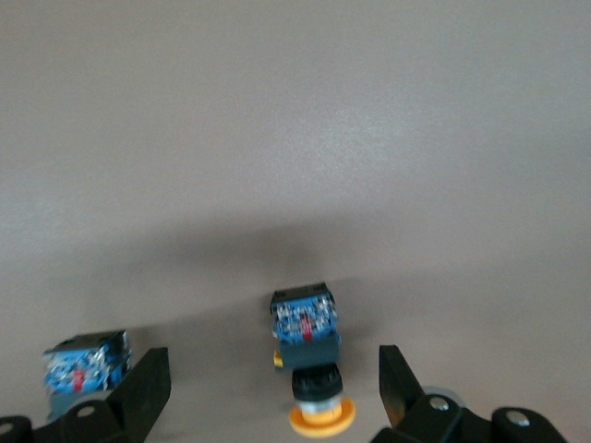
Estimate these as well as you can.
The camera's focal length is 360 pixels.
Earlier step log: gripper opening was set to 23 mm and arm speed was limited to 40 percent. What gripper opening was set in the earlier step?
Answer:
23 mm
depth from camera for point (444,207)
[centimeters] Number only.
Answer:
21.9
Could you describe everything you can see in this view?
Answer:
Two small blue patterned, box-like objects with dark tops are near the bottom of a plain grey surface, and a black, silver and yellow round piece sits just below one of them. Black gripper fingers with metal screws reach in from the lower left and lower right. The rest of the surface is empty apart from soft shadows.
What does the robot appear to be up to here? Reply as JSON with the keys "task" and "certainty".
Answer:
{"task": "possibly approaching small objects on a plain surface to pick one up", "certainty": "low"}
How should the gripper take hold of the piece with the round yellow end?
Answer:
Close gently on its sides with the fingers either side of it, without pressing on the yellow end.
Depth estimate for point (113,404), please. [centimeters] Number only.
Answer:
11.3
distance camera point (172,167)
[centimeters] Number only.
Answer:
21.8
